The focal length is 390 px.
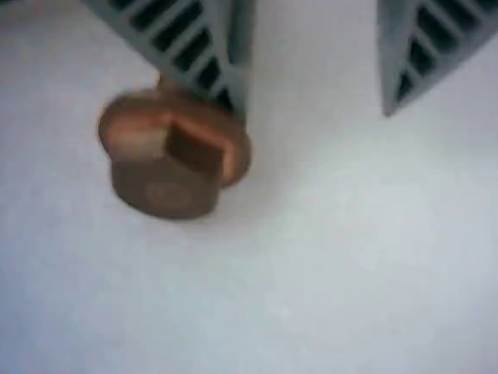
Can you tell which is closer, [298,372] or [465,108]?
[465,108]

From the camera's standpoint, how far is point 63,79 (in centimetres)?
12.4

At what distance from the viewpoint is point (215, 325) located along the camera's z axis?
17.1 centimetres

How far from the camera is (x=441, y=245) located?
0.15 meters

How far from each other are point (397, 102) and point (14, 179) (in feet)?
0.42

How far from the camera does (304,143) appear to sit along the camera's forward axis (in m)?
0.14

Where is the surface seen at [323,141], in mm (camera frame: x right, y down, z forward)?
(26, -16, 135)

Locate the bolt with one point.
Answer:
(174,159)

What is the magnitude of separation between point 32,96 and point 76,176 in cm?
3.0

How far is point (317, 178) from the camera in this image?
0.14 metres

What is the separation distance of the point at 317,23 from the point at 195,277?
0.10 m

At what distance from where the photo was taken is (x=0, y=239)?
15.0 centimetres

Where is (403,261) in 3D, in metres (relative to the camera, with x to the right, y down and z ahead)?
(0.062, 0.030, 0.158)

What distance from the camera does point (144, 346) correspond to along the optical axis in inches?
6.89

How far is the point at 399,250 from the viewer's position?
15.5cm

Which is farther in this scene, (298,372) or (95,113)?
(298,372)

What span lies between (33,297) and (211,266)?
77 mm
